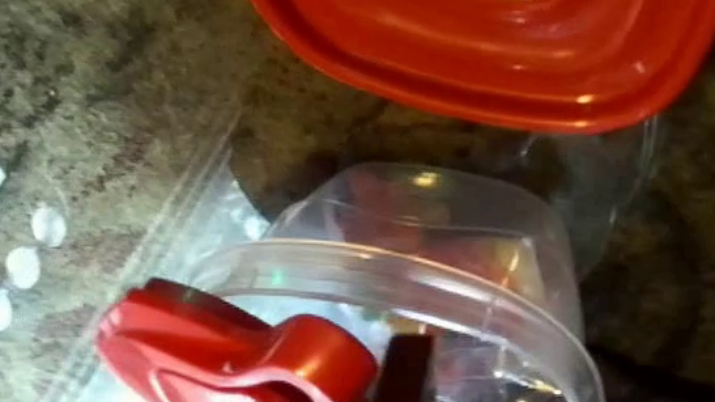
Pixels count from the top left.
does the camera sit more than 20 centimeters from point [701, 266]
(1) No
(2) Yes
2
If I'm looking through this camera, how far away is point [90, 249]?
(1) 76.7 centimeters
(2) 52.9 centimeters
2
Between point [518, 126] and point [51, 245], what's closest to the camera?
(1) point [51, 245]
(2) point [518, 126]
2
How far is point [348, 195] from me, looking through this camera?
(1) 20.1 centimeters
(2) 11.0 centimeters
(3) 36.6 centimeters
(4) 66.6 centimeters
3
